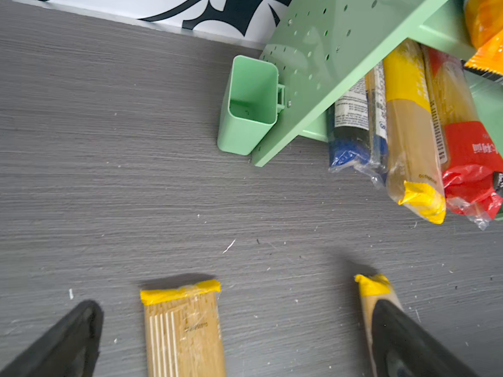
left or right of the gripper, the small green cup? Reply in plain English.
Relative to the gripper, the small green cup is on the right.

Tool tip moves 600 mm along its heading. Still short of the small green cup afterwards?
nope

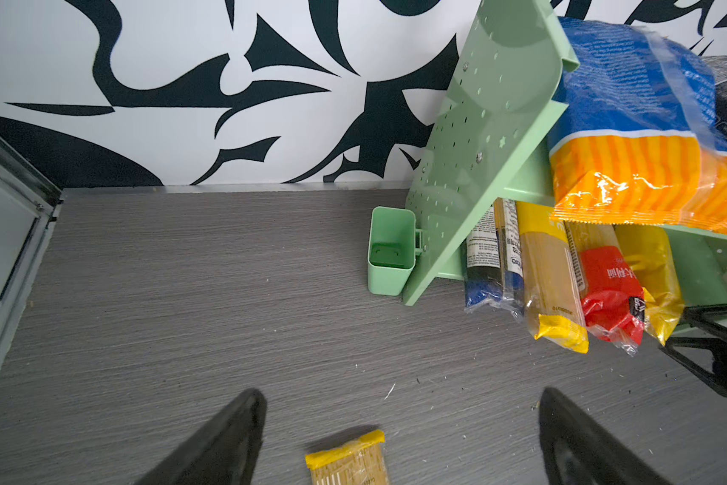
Tool tip moves 100 mm along its heading. Still short of the small green cup afterwards?
yep

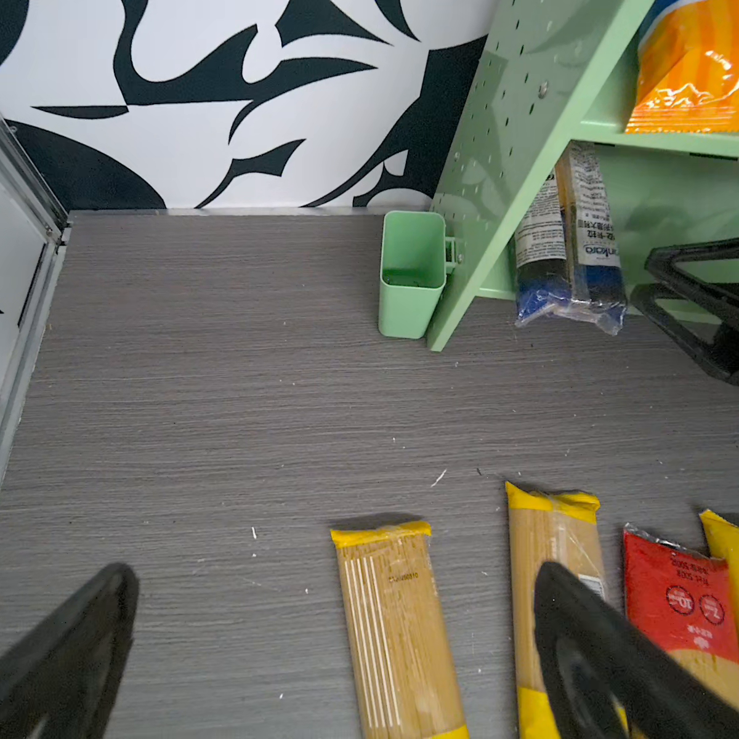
Tool tip moves 200 mm along its heading. Still short of the white label at x=542, y=226 afterwards?
yep

